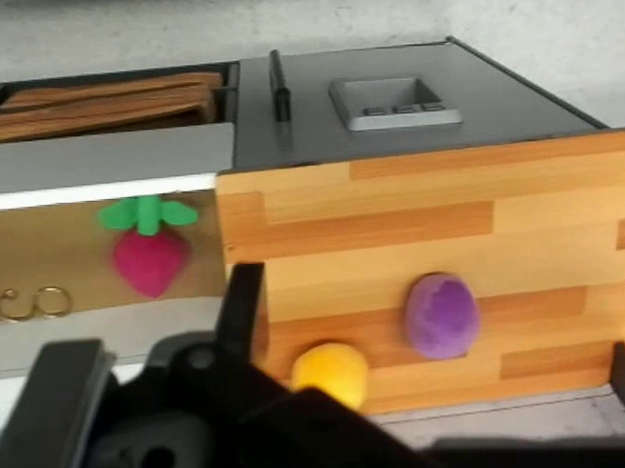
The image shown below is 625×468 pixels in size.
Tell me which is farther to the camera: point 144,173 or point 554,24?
point 554,24

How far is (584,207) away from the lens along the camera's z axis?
1.921 feet

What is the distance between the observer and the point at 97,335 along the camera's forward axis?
659mm

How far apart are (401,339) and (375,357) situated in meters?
0.029

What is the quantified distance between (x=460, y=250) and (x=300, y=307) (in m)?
0.145

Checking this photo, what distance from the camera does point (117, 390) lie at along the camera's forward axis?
113mm

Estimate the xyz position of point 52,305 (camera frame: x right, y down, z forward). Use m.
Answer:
(-0.251, 0.069, 0.685)

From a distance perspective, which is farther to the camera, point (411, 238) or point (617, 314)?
point (617, 314)

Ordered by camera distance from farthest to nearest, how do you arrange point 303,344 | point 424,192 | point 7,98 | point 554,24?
point 554,24 → point 7,98 → point 303,344 → point 424,192

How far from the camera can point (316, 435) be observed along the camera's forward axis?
3.56 inches

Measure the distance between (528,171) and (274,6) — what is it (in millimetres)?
613

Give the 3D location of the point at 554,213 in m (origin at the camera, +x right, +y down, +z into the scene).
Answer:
(0.205, -0.018, 0.585)

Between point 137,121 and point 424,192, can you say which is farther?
point 137,121

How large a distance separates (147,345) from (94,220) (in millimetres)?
124

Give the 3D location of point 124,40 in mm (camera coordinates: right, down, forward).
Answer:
(-283, -292, 1055)

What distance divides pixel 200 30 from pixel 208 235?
520mm

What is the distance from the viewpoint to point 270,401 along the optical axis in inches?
3.89

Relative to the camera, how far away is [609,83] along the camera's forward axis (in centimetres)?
116.0

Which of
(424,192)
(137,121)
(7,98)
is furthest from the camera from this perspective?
(7,98)

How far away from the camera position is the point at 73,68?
106.6 cm

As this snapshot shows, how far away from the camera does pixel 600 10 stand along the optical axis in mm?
1106

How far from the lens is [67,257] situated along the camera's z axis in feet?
2.174

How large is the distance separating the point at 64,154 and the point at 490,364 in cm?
43.7
